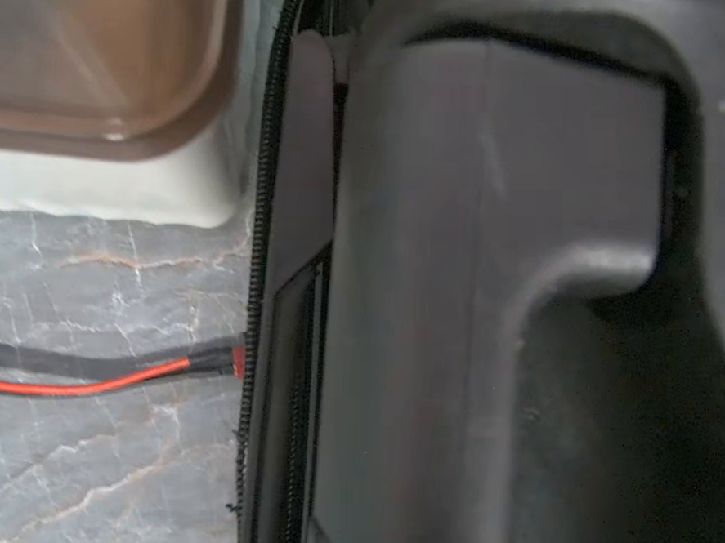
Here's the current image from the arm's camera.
Input: How far does the spot at (x=163, y=533) lie from the point of view of this shot (mm)?
Output: Roughly 236 mm.
Input: How far away from the viewer does the spot at (x=186, y=136) sit (mm)?
Output: It's about 125 mm away.
Input: What is the distance between the camera and the spot at (x=709, y=46) (mm)?
Output: It's about 65 mm away.
Input: What's the 3D distance the spot at (x=638, y=36) to the spot at (x=95, y=540) (mm)?
Output: My estimate is 258 mm.
Input: Where along the depth axis is the spot at (x=638, y=36), counting from the camera (mm)?
Output: Maybe 66 mm.
Input: Give the depth of the spot at (x=95, y=540) relative to the camera. [mm]
Output: 232 mm.
